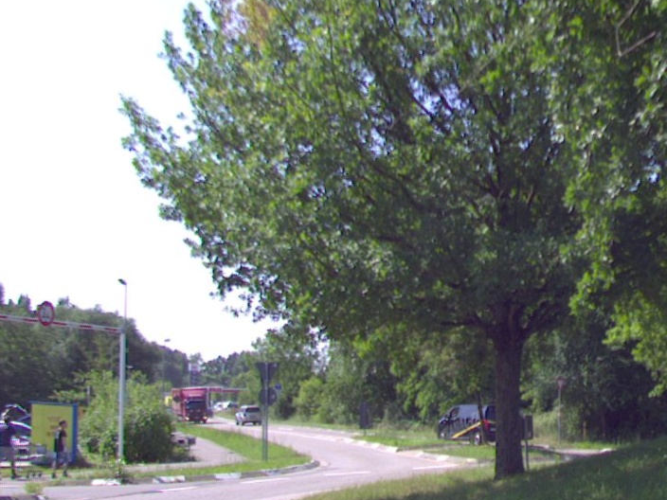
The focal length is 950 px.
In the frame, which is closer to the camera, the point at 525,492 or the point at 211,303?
the point at 525,492

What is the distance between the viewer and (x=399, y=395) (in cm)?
6058

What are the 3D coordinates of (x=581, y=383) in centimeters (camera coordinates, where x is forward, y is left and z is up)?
(4130, -1116, -585)

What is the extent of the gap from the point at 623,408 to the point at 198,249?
113 ft

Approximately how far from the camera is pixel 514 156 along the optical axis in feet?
37.1

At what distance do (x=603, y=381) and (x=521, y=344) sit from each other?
28.9 meters

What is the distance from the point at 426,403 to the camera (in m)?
55.9

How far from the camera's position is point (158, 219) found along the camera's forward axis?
1392cm

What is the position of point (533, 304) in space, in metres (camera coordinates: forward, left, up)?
(12.76, -2.75, -0.71)

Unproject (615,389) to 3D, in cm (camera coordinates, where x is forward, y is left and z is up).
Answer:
(4093, -1267, -607)

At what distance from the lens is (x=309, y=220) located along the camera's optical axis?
31.1 ft

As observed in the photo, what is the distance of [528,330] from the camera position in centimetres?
1351

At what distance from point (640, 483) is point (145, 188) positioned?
7.81 metres

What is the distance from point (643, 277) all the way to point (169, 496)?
12.2 m

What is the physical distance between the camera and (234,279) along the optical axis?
14.9m

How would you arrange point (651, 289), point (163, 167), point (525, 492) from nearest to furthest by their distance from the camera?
point (525, 492), point (651, 289), point (163, 167)

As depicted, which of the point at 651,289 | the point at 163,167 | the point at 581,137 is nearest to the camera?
the point at 581,137

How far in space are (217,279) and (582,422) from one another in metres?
32.9

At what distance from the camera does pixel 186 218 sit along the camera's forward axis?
581 inches

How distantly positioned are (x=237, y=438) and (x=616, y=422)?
2238 centimetres

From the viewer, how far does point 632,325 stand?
2135 cm

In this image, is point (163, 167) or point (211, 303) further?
point (211, 303)

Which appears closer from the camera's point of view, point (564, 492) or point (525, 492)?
point (564, 492)
